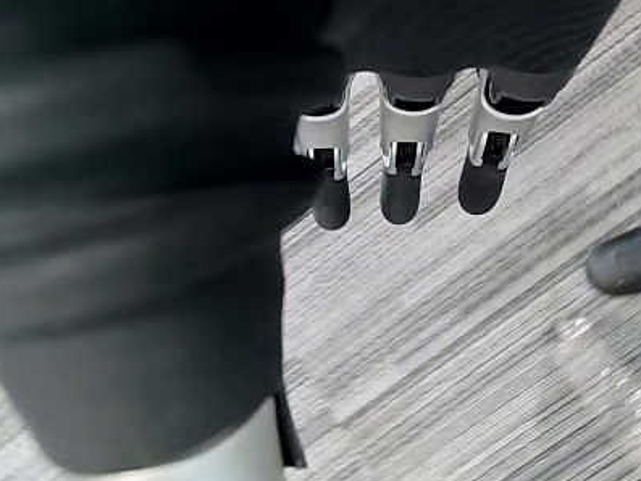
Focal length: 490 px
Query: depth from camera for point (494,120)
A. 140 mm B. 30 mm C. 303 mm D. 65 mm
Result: A.
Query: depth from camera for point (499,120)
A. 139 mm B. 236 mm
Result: A.
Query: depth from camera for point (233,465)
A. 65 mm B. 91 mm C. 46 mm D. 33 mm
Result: A.
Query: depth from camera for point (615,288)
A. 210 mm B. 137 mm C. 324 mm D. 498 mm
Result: D.
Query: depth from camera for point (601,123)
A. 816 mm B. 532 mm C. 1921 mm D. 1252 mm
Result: B.
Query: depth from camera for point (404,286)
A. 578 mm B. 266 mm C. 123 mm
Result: A.
